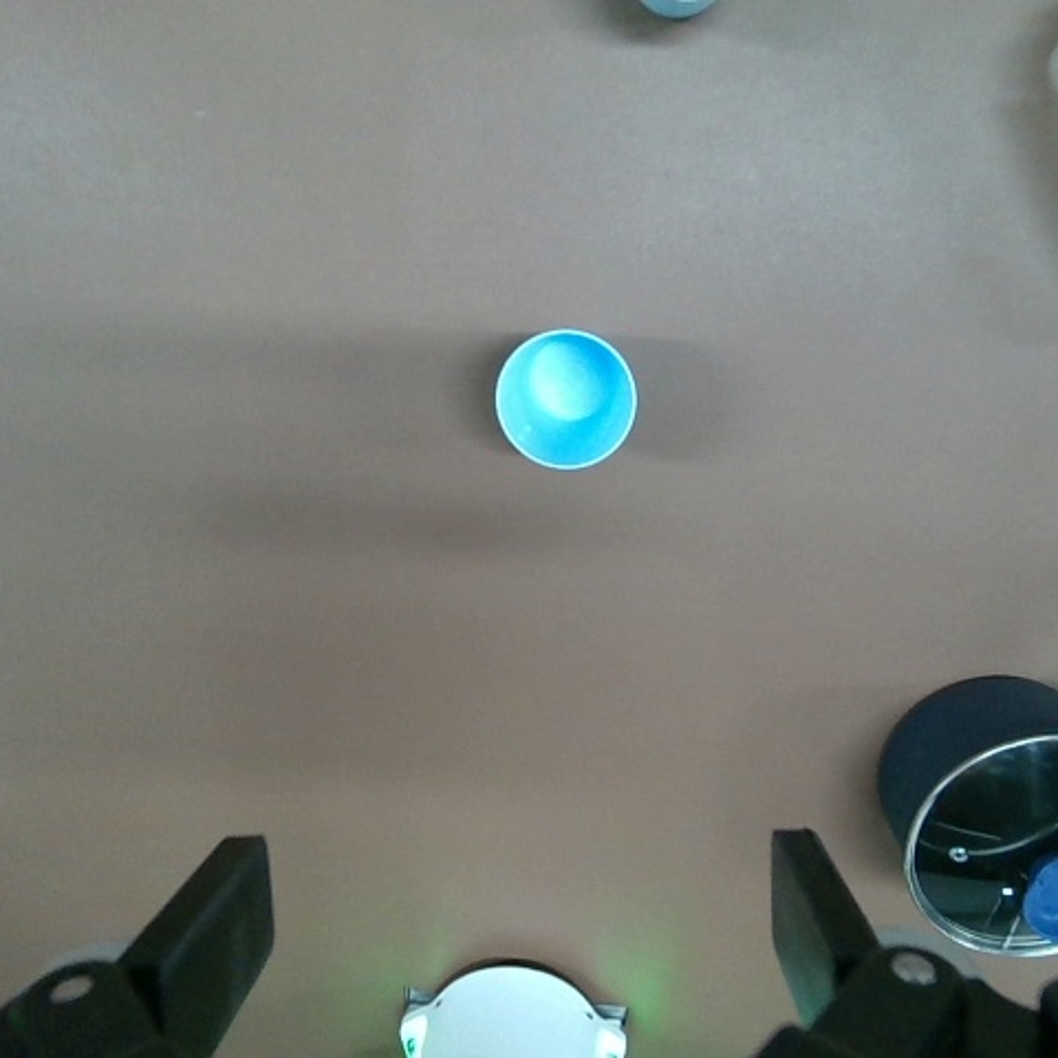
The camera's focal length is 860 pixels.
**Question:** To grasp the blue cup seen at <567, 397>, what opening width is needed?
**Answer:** Around 0.081 m, I'd say.

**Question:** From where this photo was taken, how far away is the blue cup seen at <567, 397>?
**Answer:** About 0.522 m from the camera.

